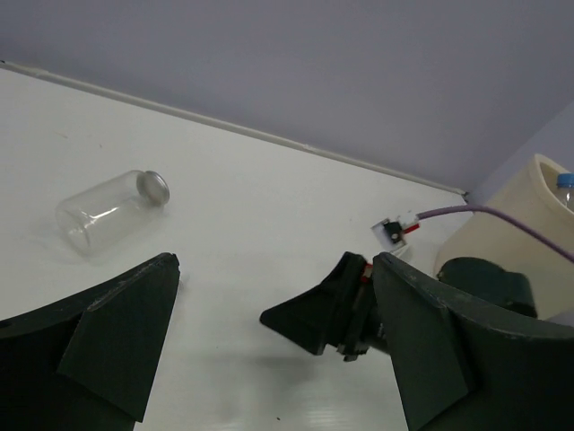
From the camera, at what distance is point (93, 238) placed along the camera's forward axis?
1.372 ft

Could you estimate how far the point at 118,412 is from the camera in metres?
0.099

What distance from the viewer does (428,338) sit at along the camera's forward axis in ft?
0.309

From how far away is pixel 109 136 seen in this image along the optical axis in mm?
574

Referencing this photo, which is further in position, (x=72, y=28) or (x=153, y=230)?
(x=72, y=28)

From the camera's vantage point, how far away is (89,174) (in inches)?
19.93

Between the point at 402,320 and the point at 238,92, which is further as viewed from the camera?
the point at 238,92

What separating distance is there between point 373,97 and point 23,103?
0.650 metres

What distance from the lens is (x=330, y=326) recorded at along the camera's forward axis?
1.061 feet

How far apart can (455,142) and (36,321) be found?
3.220 ft

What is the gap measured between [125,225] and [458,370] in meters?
0.476

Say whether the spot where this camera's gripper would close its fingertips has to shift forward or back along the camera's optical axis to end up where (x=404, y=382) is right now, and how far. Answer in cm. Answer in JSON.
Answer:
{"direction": "back", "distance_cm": 3.6}

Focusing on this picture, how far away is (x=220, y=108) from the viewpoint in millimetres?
747

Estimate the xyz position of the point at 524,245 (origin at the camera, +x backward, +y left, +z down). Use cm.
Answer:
(-53.5, -36.2, 3.8)

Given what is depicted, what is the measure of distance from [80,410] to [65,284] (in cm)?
37.4

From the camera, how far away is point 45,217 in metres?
0.435

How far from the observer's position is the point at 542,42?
2.372ft

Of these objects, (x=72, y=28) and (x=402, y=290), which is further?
(x=72, y=28)

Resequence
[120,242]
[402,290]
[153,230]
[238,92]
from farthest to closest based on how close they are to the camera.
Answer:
1. [238,92]
2. [153,230]
3. [120,242]
4. [402,290]

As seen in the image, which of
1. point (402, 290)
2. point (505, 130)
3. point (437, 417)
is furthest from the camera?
point (505, 130)

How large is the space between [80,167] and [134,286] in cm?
48.4

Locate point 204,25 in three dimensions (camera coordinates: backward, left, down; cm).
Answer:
(-61.8, 15.0, -34.6)

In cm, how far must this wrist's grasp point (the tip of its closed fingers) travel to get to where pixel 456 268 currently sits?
19.9

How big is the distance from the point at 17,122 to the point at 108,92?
0.187 m

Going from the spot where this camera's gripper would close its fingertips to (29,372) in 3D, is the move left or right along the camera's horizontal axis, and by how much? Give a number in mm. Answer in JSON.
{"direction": "left", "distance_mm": 43}

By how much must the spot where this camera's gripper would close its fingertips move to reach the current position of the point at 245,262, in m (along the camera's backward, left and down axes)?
(-0.372, 0.060, 0.046)

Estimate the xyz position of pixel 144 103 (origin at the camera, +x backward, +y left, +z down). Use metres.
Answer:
(-0.681, 0.283, -0.228)
